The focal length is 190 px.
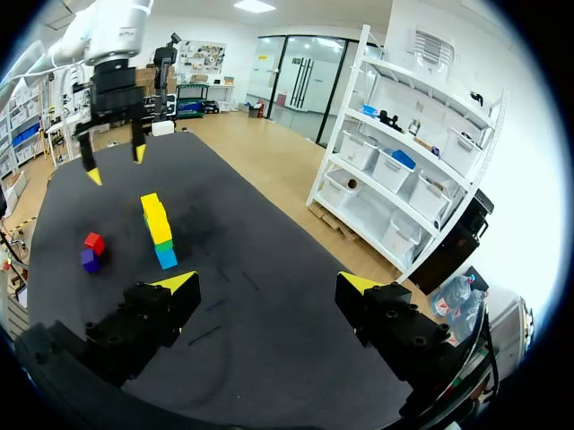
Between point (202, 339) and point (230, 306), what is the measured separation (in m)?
0.073

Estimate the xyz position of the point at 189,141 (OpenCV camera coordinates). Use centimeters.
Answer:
(-34.4, -27.2, 68.5)

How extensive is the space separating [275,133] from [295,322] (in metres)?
3.401

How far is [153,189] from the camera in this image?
0.427 meters

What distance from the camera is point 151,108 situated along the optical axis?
7.777ft

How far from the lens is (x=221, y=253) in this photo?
337 millimetres

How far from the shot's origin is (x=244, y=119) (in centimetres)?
365.5

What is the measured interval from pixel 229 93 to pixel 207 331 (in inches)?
183.11

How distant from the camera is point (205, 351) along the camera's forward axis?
195mm

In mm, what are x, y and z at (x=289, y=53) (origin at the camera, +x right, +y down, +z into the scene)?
(306, -3214, 2930)

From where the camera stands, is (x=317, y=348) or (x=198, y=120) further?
(x=198, y=120)

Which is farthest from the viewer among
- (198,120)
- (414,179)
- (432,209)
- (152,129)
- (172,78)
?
(198,120)

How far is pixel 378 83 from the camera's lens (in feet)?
4.164

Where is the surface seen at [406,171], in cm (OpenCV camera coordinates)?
(88.6, -25.0, 103.0)

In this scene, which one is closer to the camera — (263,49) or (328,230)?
(328,230)

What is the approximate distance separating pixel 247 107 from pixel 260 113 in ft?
1.438

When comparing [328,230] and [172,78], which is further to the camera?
[172,78]

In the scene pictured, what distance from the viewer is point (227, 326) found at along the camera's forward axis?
23.5 cm

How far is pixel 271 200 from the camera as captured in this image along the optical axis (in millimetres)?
1765

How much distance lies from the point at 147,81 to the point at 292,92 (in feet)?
9.192

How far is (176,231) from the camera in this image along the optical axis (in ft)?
1.140

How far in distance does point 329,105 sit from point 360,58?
2125 millimetres

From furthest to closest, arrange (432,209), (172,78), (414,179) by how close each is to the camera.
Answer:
(172,78) → (414,179) → (432,209)
